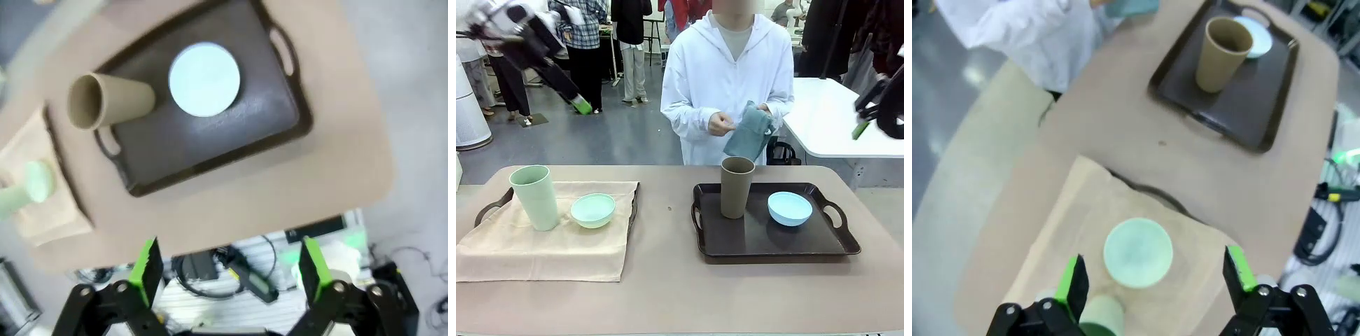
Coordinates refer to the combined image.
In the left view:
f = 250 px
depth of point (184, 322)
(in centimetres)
83.3 cm
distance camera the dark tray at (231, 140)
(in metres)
0.450 m
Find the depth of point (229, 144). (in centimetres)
45.3 cm
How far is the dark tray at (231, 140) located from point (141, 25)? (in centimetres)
29.7 cm
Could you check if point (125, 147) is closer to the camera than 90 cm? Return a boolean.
True
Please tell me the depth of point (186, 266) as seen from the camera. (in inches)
28.4 in
